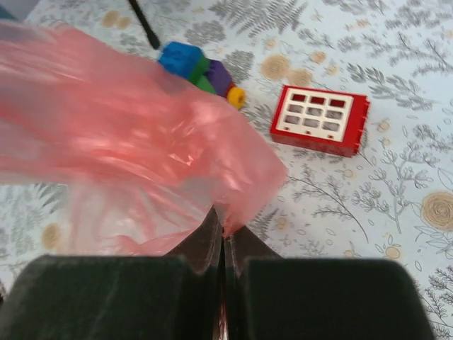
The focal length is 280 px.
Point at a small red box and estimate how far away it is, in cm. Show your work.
Pixel: (323, 120)
Edge pixels: (277, 109), (363, 127)
Size in the image = √((363 - 277)² + (127 - 109)²) = 88 px
Physical size ≈ 9.7 cm
Depth = focal length × physical size / size in the image = 280 × 9.7 / 88 = 30.9 cm
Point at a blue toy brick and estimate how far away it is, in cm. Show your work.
Pixel: (180, 58)
Edge pixels: (162, 51), (196, 65)
Size in the image = √((196 - 162)² + (65 - 51)²) = 37 px
Physical size ≈ 3.8 cm
Depth = focal length × physical size / size in the image = 280 × 3.8 / 37 = 28.8 cm
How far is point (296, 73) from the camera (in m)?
0.373
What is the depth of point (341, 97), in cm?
31.0
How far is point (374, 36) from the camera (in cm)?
35.1
